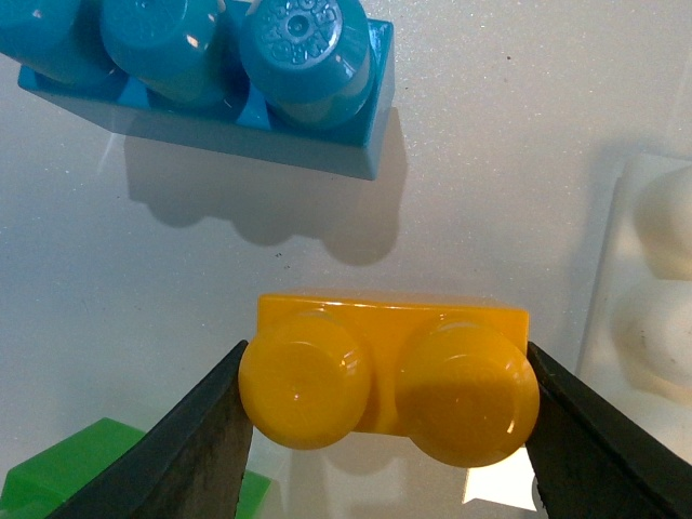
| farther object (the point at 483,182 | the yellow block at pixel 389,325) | The point at 483,182 |
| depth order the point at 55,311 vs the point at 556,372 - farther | The point at 55,311 |
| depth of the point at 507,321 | 3.7 in |
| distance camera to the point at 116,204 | 6.1 in |
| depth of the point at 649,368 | 4.3 in |
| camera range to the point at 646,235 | 4.6 in |
